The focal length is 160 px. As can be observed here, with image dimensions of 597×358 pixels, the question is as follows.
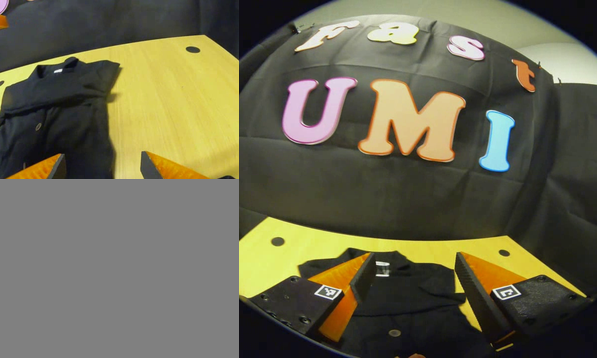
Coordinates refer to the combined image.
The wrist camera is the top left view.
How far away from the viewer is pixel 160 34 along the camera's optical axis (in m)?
0.69

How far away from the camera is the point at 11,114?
344 millimetres

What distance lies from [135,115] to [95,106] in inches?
3.45

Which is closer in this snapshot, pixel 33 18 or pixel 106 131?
pixel 106 131

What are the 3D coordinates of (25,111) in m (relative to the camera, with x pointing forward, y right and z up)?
(0.345, -0.232, -0.060)

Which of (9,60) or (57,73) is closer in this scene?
(57,73)

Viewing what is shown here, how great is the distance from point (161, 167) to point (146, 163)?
0.02 meters

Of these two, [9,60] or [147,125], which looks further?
[9,60]

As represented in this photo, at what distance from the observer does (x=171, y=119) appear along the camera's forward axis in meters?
0.29

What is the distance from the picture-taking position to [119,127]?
11.72 inches

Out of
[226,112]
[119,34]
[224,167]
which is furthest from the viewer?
[119,34]

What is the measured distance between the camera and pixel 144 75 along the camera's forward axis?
0.43 metres

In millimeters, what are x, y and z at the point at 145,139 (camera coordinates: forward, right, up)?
(267, 48, -97)

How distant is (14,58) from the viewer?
0.71 m

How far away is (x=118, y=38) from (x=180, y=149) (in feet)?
2.00

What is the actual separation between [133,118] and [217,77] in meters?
0.27

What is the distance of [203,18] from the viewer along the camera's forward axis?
642mm

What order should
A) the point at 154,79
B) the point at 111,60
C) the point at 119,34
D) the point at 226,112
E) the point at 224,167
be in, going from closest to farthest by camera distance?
the point at 224,167 → the point at 226,112 → the point at 154,79 → the point at 111,60 → the point at 119,34

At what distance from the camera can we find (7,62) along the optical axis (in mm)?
721

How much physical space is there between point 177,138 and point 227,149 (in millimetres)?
101

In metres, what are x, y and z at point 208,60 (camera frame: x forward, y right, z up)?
(0.451, 0.288, 0.110)

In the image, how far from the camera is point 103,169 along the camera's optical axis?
0.22 metres

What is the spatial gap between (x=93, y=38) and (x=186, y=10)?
0.47 m
